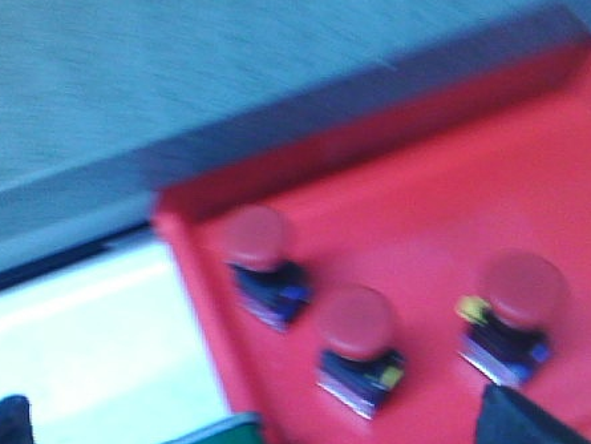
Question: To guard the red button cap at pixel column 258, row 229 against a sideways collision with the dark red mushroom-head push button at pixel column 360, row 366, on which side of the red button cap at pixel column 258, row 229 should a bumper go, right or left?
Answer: right

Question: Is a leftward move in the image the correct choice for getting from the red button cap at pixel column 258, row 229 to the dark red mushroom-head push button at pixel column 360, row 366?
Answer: no

